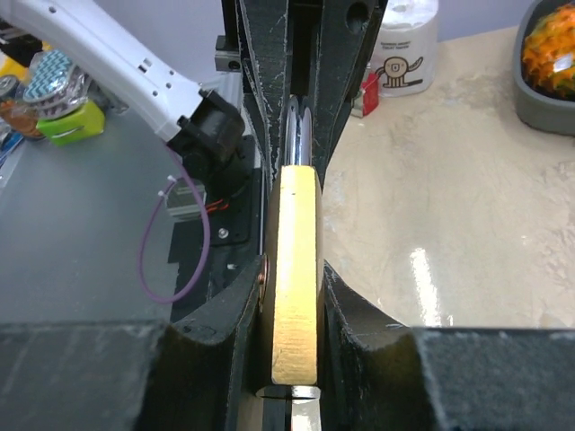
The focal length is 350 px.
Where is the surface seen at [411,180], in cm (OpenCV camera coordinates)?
(15.5, -5.3, 47.0)

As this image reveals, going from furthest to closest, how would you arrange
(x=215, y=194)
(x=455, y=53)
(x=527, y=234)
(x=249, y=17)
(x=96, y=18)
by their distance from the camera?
(x=455, y=53)
(x=215, y=194)
(x=527, y=234)
(x=96, y=18)
(x=249, y=17)

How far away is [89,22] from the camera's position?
33.8 cm

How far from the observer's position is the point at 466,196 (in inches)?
17.32

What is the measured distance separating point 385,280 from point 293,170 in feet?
1.075

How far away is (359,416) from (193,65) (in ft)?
2.409

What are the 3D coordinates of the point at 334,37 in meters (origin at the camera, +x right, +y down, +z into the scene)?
(0.014, -0.065, 0.124)

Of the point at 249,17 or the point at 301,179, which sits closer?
the point at 301,179

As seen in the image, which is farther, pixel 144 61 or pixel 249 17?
pixel 144 61

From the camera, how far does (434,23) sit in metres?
0.481

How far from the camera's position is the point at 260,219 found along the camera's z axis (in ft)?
1.598

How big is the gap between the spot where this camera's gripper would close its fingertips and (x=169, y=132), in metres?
0.309

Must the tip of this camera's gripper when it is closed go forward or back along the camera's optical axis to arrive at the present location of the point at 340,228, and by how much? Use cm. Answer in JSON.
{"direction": "forward", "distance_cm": 30.7}

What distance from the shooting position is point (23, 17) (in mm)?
322

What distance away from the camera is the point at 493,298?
1.210 ft

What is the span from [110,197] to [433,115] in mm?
527

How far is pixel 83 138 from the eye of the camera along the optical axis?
26.75 inches

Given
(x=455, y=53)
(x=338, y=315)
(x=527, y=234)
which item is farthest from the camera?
(x=455, y=53)

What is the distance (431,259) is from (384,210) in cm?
8.6

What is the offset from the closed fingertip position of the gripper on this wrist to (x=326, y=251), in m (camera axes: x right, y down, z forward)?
(0.041, 0.021, 0.294)

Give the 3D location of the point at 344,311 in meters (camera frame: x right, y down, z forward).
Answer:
(0.012, 0.022, 0.087)

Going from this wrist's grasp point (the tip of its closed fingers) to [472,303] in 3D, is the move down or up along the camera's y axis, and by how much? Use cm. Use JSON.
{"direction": "down", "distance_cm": 7.0}

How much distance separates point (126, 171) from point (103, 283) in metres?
0.209

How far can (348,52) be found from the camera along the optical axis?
0.126m

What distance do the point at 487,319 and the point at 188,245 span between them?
37.2cm

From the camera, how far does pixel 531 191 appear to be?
0.423 m

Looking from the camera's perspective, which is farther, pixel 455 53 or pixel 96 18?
pixel 455 53
